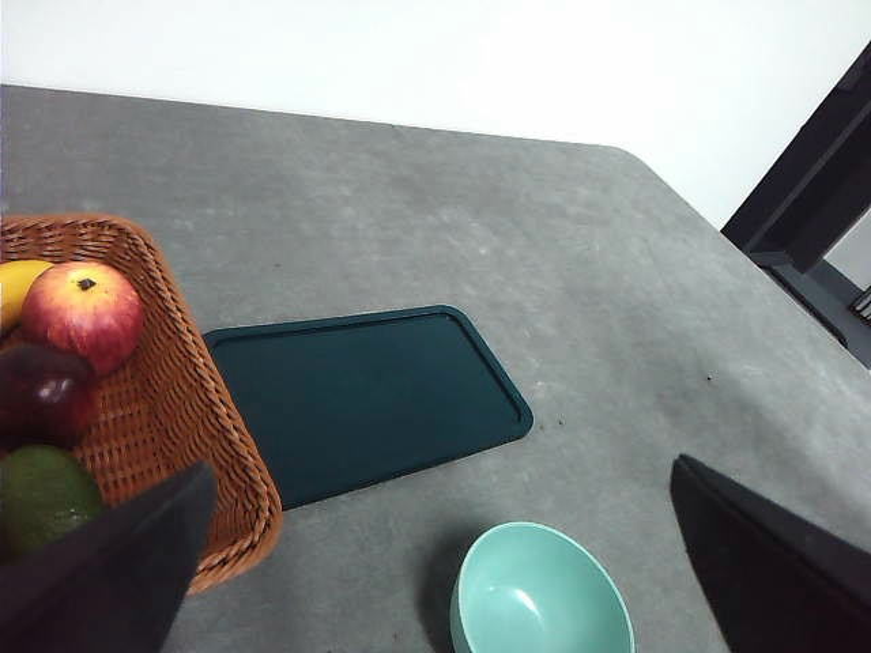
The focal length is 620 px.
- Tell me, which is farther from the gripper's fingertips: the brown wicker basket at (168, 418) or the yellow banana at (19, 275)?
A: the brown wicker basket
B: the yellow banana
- B
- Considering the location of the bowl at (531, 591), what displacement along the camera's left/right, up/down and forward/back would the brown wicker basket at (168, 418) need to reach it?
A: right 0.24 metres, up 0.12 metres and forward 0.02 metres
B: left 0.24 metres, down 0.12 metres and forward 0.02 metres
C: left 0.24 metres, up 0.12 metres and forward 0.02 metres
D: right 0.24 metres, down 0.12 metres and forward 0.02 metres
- D
